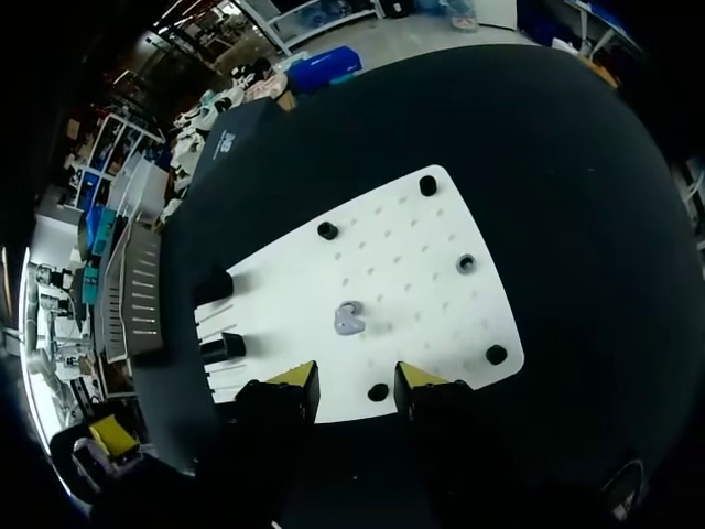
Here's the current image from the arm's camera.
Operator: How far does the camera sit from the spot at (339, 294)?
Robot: That's 166 millimetres.
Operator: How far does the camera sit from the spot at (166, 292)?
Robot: That's 286 millimetres.
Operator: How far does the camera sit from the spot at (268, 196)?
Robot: That's 218 millimetres.
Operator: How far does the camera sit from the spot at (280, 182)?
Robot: That's 215 millimetres.
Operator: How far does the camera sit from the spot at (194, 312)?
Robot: That's 243 millimetres.
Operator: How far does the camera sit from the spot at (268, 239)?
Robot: That's 207 millimetres.
